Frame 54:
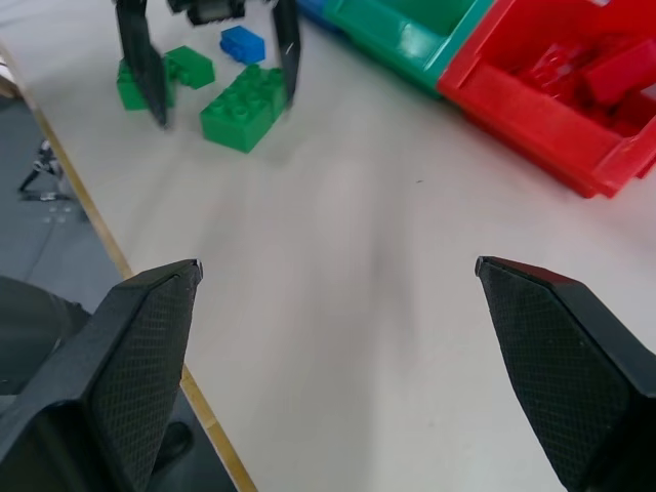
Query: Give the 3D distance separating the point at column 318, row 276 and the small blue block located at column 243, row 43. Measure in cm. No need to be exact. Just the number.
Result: 20
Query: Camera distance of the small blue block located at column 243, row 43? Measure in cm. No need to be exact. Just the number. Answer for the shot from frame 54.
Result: 30
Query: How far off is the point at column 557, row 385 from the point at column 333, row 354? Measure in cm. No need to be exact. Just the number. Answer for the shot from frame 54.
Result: 10
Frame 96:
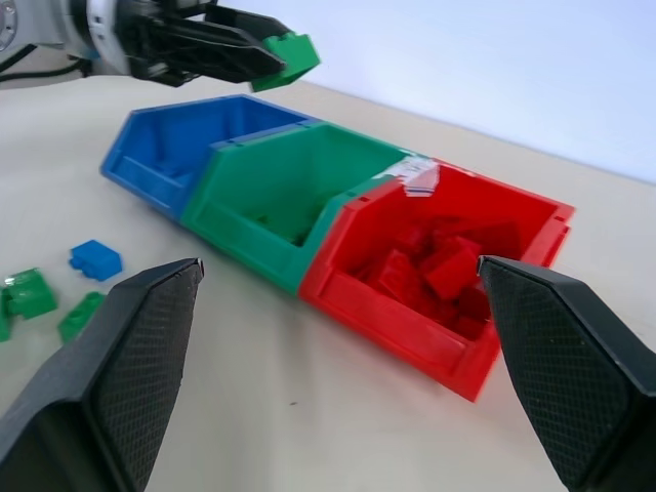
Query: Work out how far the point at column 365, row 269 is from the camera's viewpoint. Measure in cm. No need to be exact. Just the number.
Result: 27
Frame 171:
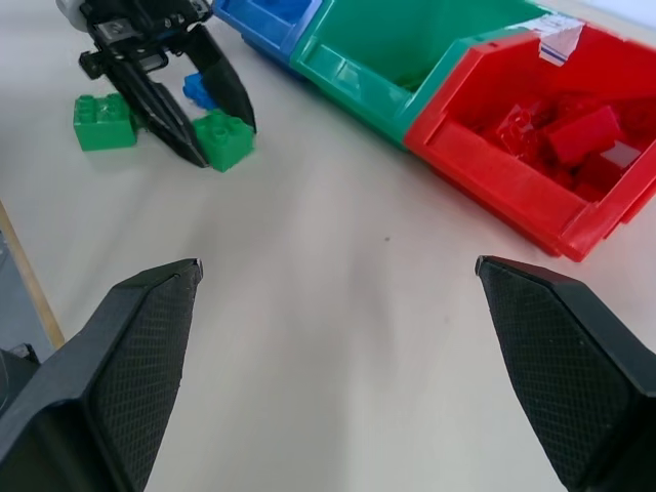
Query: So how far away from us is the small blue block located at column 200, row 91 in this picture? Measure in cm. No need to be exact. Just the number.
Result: 29
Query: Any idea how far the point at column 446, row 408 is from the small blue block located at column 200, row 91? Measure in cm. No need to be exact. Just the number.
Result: 25
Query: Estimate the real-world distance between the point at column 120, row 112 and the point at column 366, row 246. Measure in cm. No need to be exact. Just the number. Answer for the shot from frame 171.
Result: 17
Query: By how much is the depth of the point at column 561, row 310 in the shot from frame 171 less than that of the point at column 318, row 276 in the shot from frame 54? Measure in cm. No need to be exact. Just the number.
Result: 12
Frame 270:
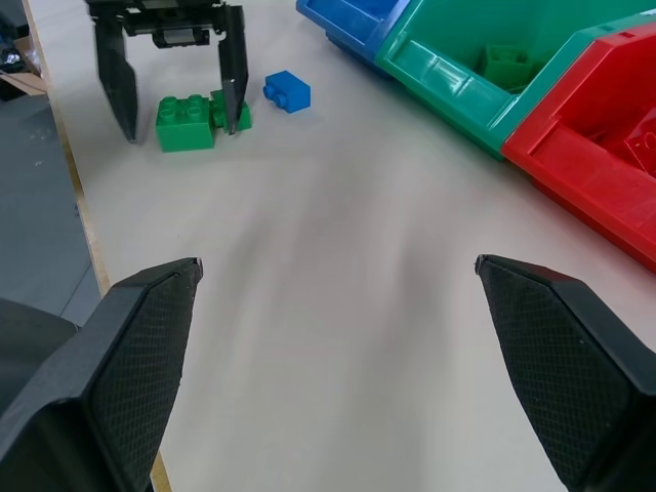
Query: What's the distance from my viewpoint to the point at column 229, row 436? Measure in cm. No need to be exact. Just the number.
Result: 14
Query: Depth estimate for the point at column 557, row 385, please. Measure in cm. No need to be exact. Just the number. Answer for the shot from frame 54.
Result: 7
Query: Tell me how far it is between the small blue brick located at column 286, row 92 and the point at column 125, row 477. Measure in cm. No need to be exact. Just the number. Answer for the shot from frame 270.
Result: 25
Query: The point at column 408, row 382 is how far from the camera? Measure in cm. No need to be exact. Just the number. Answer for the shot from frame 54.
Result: 16
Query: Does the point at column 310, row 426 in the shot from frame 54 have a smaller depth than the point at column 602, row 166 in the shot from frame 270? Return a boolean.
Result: true
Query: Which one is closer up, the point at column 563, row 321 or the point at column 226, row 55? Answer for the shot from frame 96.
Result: point at column 563, row 321
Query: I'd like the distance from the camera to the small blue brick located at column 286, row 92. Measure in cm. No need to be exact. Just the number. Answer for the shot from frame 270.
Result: 28
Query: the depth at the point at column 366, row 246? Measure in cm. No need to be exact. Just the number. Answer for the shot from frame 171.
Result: 22
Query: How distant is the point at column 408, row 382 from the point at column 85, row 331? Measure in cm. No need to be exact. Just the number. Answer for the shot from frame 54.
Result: 13
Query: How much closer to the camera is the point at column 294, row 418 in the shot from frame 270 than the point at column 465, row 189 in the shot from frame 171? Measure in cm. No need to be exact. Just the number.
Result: 11
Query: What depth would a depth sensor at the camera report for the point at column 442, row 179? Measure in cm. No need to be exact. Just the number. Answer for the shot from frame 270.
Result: 23
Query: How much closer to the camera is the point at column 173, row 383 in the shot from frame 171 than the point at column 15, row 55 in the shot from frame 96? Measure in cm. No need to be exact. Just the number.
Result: 19
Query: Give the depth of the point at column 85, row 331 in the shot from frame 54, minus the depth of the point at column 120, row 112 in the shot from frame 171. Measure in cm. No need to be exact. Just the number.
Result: -18
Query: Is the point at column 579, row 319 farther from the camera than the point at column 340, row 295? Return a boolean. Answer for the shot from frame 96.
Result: false
